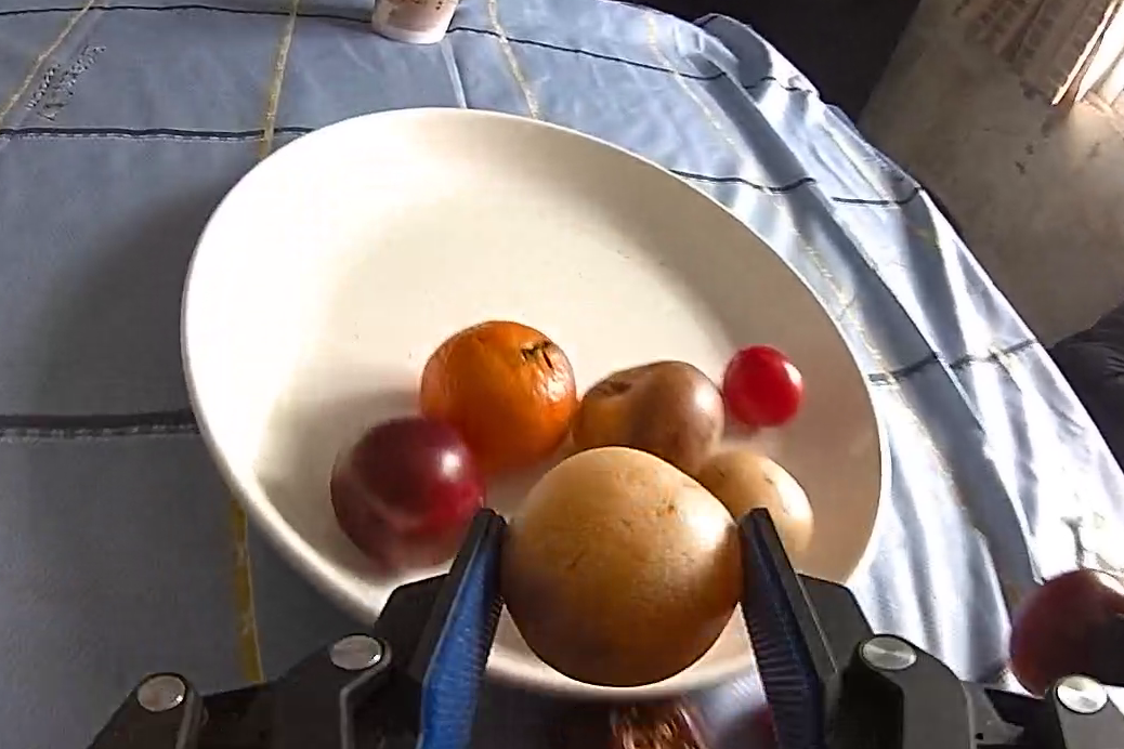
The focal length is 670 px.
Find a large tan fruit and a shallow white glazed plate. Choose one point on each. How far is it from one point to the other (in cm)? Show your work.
Large tan fruit: pixel (623, 548), depth ~ 10.5 cm
Shallow white glazed plate: pixel (370, 212), depth ~ 25.0 cm
Offset in the image plane ~ 13.5 cm
Depth offset = 25.0 - 10.5 = 14.5 cm
Straight-line distance = sqrt(offset in the image plane**2 + depth offset**2) = sqrt(13.5**2 + 14.5**2) = 19.8 cm
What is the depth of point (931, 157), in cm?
151.2
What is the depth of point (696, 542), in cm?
10.9
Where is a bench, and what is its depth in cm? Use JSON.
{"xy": [87, 139], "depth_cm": 22.6}
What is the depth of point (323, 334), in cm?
21.1
